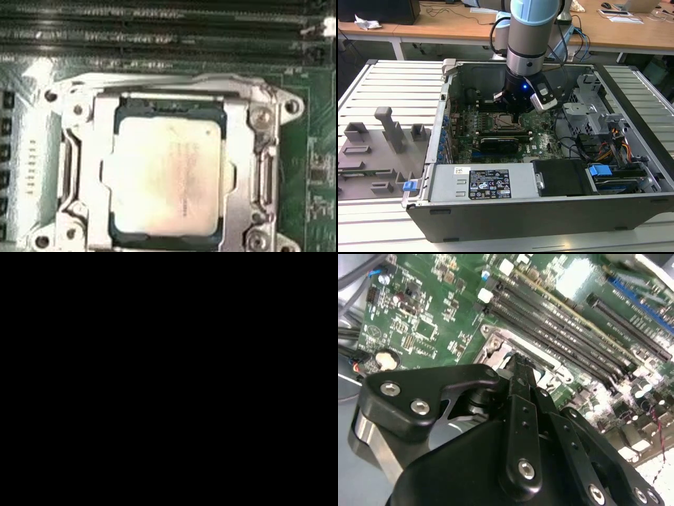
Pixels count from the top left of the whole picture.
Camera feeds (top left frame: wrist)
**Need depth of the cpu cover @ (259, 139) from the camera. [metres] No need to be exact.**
I'd say 0.20 metres.

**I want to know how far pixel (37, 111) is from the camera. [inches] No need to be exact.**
The depth is 8 inches.

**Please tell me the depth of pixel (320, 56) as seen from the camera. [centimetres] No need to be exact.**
Roughly 19 centimetres.

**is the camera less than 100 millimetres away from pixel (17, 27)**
no

